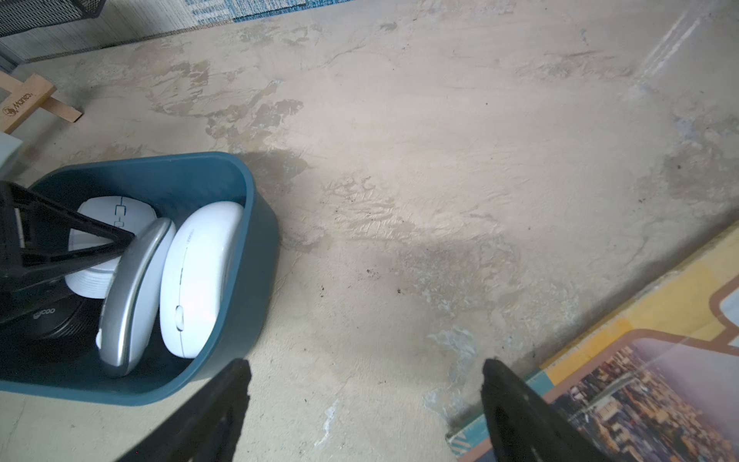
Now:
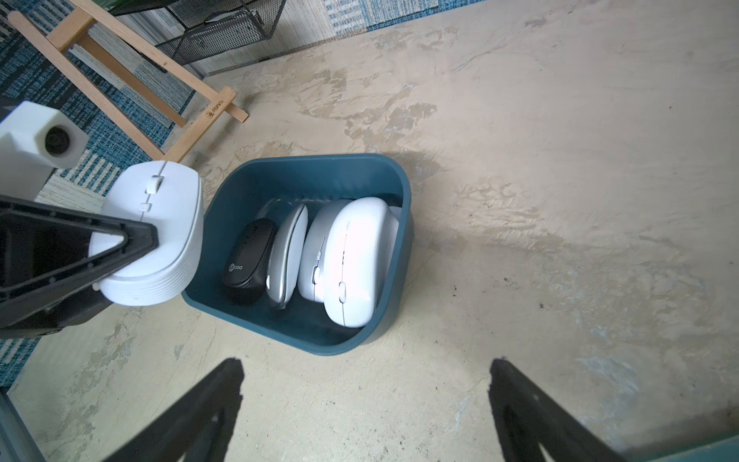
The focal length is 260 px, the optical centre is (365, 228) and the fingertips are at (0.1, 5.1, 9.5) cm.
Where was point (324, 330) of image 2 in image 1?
[174, 367]
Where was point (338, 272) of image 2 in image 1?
[176, 295]
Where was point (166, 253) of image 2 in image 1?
out of view
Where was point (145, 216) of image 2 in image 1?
out of view
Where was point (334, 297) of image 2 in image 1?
[171, 326]
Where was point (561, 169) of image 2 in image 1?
[411, 160]
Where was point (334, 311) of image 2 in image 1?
[172, 342]
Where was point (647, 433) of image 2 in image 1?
[481, 389]
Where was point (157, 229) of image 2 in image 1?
out of view
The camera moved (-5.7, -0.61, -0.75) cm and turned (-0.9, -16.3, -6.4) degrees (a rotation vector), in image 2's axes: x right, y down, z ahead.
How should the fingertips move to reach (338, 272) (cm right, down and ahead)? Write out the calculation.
Same point in image 1: (176, 295)
Lens distortion: small
Without the rotation = (176, 295) rotated by (0.9, 16.3, 6.4) degrees = (267, 267)
Parallax in x = 267 - 338 = -71 px
Pixels from centre = 267 - 365 = -98 px
Depth = (focal length * move right - pixels from centre * move ahead) / parallax = (260 * (-5.7) - (-98) * (-0.75)) / (-71) = (-1482 - 73.5) / (-71) = -1555.5 / (-71) = 21.9 cm
Right of the camera ~ -2.2 cm
Down from the camera ~ 3.4 cm
From the fingertips = (right, down, depth) - fingertips = (-2.2, 3.4, 21.9) - (0.1, 5.1, 9.5) = (-2.3, -1.7, 12.4) cm
Between the fingers? no
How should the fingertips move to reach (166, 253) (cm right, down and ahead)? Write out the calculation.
Same point in image 1: out of view, so can't triangulate
Depth ~ 16.5 cm
Right of the camera ~ -12.6 cm
Down from the camera ~ 1.4 cm
From the fingertips = (right, down, depth) - fingertips = (-12.6, 1.4, 16.5) - (0.1, 5.1, 9.5) = (-12.7, -3.7, 7.0) cm
Between the fingers? no
